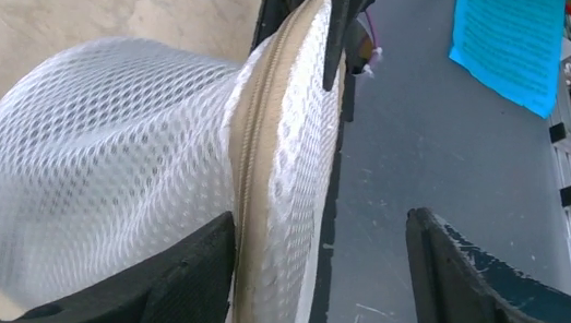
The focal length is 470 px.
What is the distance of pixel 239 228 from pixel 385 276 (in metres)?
0.364

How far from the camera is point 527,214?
62.2 centimetres

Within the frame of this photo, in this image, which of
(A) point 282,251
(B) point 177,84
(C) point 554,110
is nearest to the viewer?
(A) point 282,251

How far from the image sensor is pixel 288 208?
14.3 centimetres

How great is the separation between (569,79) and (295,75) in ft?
9.130

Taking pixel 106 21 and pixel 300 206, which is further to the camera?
pixel 106 21

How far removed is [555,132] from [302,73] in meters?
0.723

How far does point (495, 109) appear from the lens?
2.218 feet

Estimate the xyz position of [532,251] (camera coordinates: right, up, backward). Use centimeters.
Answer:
(33.3, -12.3, -59.8)

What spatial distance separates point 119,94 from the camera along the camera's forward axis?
0.188 metres

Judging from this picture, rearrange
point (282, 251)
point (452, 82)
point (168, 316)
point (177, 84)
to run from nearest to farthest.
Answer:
point (168, 316)
point (282, 251)
point (177, 84)
point (452, 82)

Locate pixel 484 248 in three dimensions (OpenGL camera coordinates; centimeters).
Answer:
(24.5, -10.8, -55.6)

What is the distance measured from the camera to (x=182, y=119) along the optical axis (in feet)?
0.557

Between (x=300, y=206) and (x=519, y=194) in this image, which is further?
(x=519, y=194)

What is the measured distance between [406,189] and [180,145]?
0.404m

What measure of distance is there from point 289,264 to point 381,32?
1.717 feet

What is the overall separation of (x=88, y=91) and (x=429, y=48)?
55.5cm

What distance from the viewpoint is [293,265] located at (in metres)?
0.147

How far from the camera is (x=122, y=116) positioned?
18.4cm

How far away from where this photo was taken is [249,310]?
144 millimetres

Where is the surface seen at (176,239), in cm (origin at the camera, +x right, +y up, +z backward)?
(-3.7, -2.7, -17.0)

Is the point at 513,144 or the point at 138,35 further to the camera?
the point at 513,144

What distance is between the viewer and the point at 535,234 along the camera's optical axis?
2.018ft
